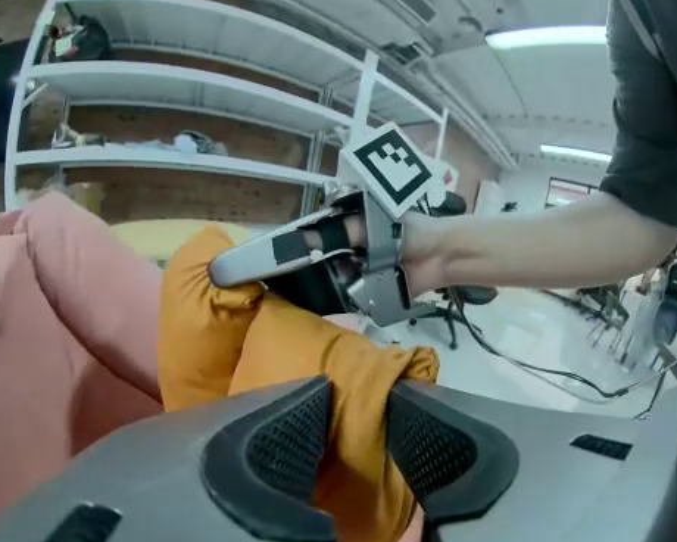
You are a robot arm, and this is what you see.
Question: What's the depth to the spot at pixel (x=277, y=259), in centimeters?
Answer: 16.2 cm.

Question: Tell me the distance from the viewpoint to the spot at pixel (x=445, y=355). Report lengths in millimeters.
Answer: 1527 mm.

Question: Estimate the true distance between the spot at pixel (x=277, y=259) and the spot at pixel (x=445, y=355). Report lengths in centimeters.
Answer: 173.7 cm.

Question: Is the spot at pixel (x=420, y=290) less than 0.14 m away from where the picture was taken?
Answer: No.

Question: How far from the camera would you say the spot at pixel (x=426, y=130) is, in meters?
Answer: 2.620 m.

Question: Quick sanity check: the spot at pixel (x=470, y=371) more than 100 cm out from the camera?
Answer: Yes.

